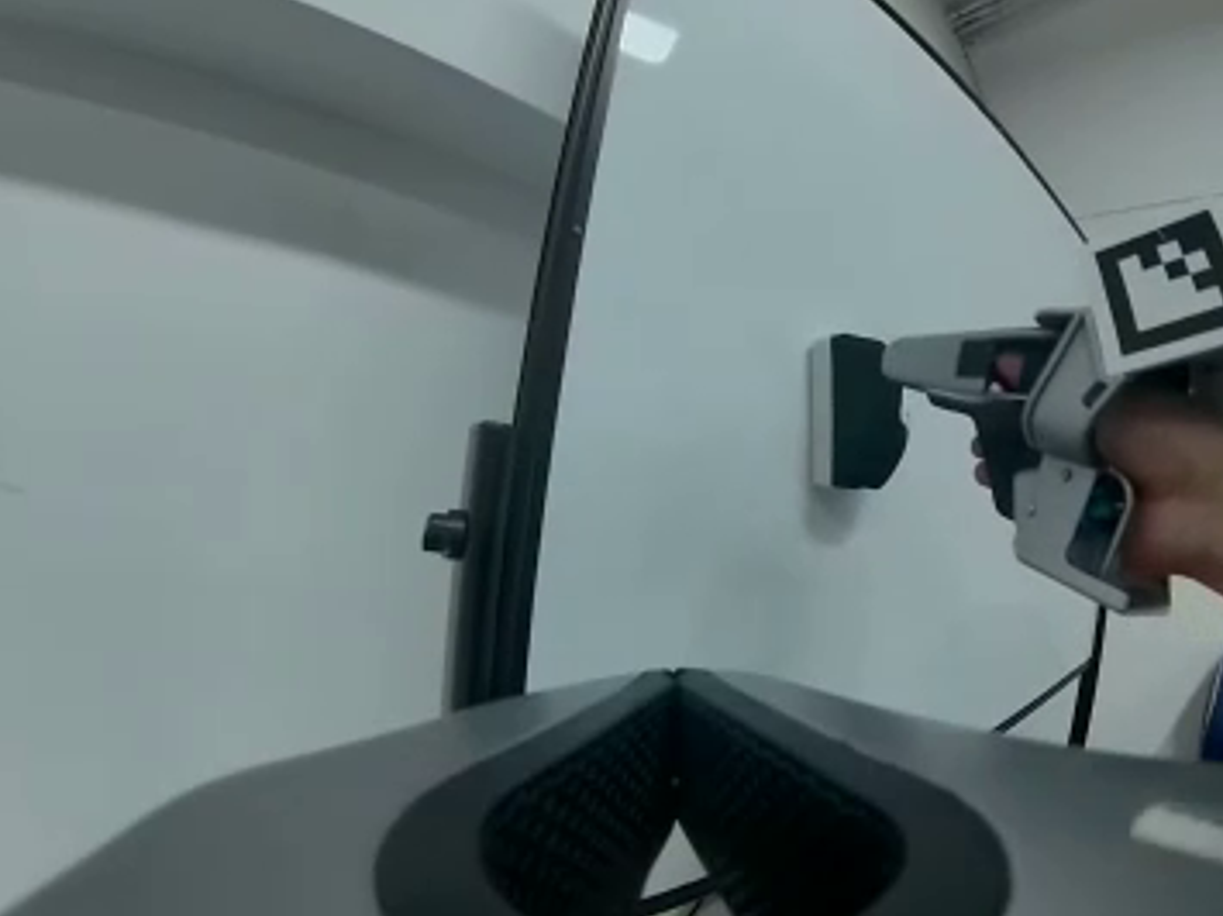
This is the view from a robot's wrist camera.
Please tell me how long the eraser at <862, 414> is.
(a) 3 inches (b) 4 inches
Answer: b
